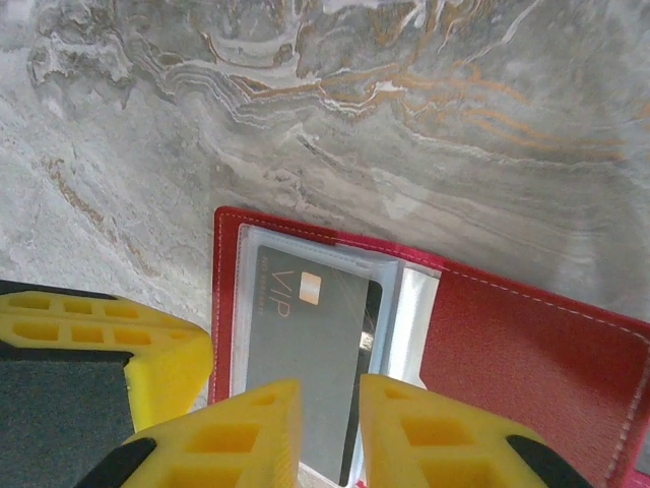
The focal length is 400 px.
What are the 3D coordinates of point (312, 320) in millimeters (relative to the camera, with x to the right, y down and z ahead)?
(-5, 29, 151)

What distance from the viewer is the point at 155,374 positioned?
108 mm

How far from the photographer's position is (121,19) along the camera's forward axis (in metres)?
0.20

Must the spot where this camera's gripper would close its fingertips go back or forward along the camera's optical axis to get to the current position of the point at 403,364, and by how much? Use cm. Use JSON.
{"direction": "forward", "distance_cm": 5.3}

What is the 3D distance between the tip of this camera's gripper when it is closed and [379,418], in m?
0.03

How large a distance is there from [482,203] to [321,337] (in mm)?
75

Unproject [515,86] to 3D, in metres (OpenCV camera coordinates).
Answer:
(0.055, -0.046, 0.114)

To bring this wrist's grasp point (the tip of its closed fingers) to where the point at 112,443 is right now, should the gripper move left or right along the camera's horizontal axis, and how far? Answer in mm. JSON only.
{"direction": "left", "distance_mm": 57}

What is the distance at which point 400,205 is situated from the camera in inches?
5.43

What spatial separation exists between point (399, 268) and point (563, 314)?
0.169ft

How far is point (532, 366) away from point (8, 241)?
35.6 cm

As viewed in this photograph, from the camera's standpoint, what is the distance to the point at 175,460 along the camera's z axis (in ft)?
0.19

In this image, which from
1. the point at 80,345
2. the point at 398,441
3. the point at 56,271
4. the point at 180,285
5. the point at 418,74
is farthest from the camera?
the point at 56,271

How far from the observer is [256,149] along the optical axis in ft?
0.54

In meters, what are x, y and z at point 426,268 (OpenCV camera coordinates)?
(0.034, 0.008, 0.137)

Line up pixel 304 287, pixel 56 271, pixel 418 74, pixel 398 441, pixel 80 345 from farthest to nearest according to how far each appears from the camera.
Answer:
pixel 56 271 > pixel 304 287 > pixel 418 74 > pixel 80 345 > pixel 398 441

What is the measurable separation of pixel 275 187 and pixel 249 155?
19mm

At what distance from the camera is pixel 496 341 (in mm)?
125

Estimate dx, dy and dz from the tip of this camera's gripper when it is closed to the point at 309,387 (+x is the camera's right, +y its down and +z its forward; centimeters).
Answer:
(-0.8, 2.2, 6.4)

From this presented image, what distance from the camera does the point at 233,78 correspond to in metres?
0.17

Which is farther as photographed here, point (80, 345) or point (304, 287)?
point (304, 287)

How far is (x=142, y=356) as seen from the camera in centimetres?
10.6

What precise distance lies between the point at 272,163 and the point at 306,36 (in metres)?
0.05

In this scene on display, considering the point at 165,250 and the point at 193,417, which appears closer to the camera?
the point at 193,417

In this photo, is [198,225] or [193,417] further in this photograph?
[198,225]

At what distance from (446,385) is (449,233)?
53mm

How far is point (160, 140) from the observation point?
0.20 meters
